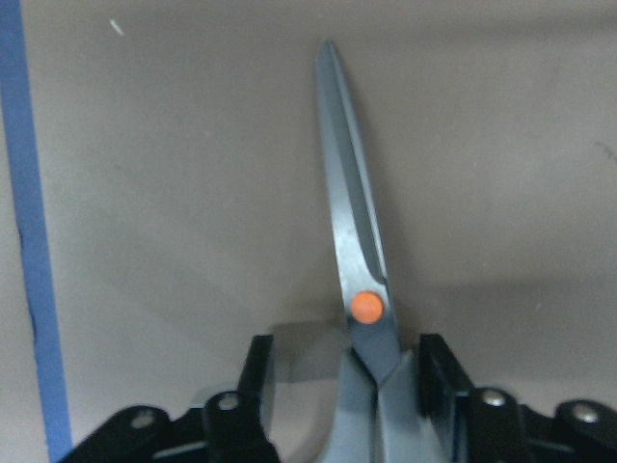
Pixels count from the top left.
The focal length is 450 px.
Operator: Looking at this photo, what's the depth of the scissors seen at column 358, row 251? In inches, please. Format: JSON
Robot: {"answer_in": 5.5}
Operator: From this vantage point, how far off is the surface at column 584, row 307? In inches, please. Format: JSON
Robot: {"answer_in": 6.0}
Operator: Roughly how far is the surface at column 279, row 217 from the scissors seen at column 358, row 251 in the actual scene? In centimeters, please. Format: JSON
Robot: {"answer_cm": 2.9}
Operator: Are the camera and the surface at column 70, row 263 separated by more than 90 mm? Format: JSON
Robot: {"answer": true}
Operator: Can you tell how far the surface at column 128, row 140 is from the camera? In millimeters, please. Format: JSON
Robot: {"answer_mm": 147}
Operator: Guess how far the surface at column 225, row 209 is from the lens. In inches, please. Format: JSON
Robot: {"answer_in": 5.9}
